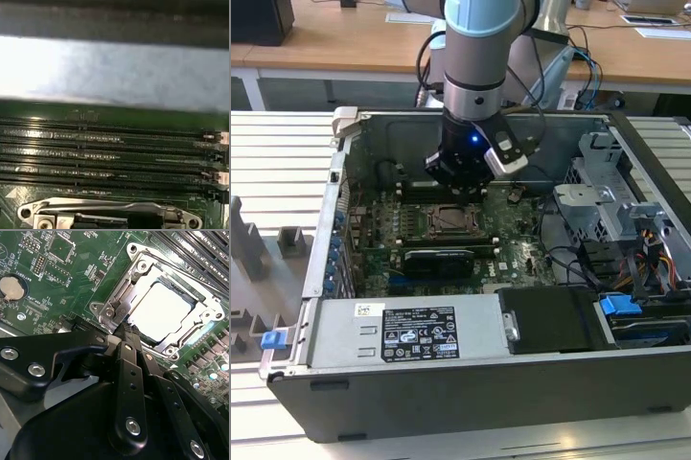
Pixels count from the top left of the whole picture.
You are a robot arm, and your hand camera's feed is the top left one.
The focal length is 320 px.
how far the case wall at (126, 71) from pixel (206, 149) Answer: 0.154 meters.
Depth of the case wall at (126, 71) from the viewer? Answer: 0.033 meters.
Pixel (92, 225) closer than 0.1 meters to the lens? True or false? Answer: False.
